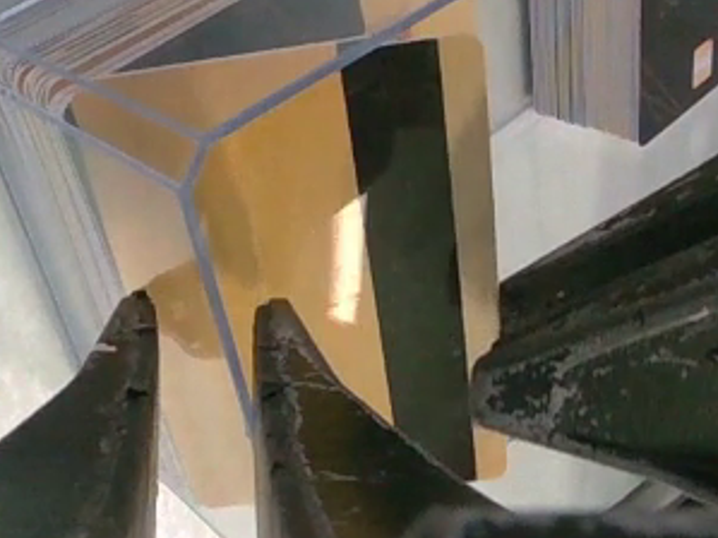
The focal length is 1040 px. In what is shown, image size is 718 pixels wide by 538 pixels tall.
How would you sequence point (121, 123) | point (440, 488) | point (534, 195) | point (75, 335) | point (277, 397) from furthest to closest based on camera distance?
1. point (534, 195)
2. point (75, 335)
3. point (121, 123)
4. point (277, 397)
5. point (440, 488)

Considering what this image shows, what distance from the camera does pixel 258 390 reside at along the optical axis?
0.383 feet

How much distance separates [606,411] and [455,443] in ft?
0.088

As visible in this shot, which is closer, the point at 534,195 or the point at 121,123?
the point at 121,123

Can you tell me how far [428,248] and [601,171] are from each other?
17.0 cm

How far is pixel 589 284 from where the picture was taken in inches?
6.00

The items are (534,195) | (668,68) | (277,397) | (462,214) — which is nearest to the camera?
(277,397)

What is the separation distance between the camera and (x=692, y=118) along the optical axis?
1.115 feet

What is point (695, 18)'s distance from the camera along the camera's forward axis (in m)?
0.247

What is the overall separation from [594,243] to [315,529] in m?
0.090

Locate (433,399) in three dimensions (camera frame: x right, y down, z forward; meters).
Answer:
(0.011, 0.020, 0.161)

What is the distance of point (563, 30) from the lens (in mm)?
249

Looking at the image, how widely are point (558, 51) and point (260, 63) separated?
12.6cm

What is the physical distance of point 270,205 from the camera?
0.146m

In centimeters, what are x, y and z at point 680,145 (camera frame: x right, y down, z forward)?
(10.2, -4.0, 34.4)

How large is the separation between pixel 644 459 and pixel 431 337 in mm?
34

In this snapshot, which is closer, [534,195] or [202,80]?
[202,80]

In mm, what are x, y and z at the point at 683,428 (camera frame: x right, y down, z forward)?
(42, 21, 144)

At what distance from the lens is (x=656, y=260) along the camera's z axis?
0.148 meters

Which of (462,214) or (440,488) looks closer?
(440,488)

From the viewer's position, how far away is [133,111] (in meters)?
0.135

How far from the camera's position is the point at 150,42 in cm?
14.5
